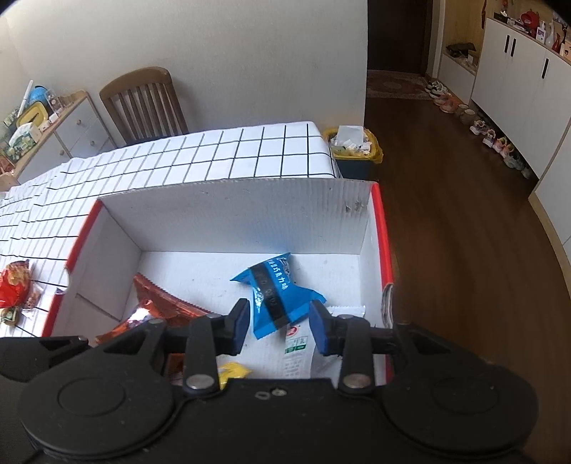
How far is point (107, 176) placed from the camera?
0.425 metres

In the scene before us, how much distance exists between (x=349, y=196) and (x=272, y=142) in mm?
238

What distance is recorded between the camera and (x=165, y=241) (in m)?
0.284

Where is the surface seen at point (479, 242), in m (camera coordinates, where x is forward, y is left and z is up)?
(1.030, -0.968, 0.003)

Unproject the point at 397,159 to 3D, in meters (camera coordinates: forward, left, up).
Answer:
(1.398, -0.682, 0.495)

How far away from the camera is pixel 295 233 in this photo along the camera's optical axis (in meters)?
0.251

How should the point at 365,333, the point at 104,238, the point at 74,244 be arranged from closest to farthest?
1. the point at 365,333
2. the point at 74,244
3. the point at 104,238

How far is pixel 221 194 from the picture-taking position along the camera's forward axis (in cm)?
21.9

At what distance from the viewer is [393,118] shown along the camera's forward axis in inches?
65.01

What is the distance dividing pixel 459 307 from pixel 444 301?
78 mm

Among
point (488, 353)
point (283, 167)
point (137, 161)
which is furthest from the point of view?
point (488, 353)

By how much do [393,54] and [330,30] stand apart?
1.792 m

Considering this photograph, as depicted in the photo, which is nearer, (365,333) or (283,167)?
(365,333)

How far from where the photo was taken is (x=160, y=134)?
1062mm

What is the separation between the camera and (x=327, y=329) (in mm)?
94

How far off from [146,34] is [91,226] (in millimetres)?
993

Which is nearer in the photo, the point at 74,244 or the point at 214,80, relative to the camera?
the point at 74,244

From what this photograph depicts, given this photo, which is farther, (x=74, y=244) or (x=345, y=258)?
(x=345, y=258)

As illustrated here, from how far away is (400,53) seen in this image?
188.0cm

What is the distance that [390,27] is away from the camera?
166.7cm

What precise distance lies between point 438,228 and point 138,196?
1253 millimetres

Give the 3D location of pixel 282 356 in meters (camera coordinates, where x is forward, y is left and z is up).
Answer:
(0.225, -0.002, -0.102)

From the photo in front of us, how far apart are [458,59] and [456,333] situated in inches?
87.91
